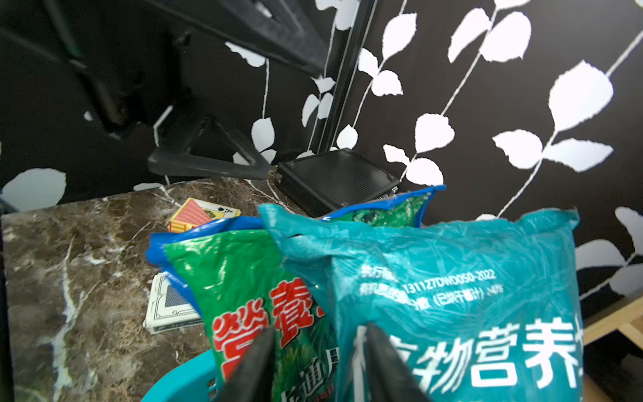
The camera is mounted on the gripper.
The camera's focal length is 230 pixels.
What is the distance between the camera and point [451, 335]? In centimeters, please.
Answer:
8.0 cm.
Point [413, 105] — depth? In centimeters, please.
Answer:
59.5 cm from the camera.
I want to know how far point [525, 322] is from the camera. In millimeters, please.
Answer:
About 93 mm.
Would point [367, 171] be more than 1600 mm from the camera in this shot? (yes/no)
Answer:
No
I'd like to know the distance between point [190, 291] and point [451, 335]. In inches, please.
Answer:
About 4.5 in apart.
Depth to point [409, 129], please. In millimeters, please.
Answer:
617 mm or so.
